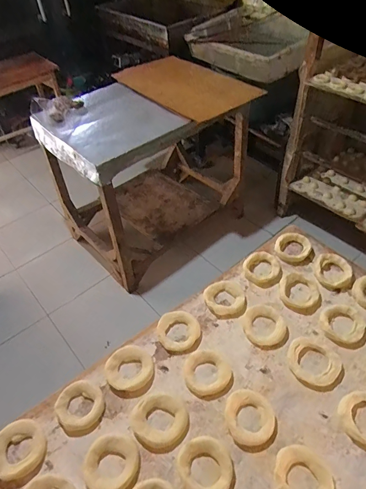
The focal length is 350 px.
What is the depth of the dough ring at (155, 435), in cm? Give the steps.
Edges: (159, 393), (159, 453)
Actual span ~ 7.7 cm
Span in pixels = 453 - 393 = 60 px
Depth = focal length * actual span / span in pixels = 350 * 7.7 / 60 = 44.9 cm
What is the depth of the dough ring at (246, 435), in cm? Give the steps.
Edges: (250, 389), (250, 450)
Actual span ~ 7.8 cm
Span in pixels = 450 - 389 = 61 px
Depth = focal length * actual span / span in pixels = 350 * 7.8 / 61 = 44.8 cm
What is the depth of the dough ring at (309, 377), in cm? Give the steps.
Edges: (288, 350), (340, 380)
Actual span ~ 8.6 cm
Span in pixels = sqrt((340 - 288)**2 + (380 - 350)**2) = 60 px
Depth = focal length * actual span / span in pixels = 350 * 8.6 / 60 = 50.2 cm
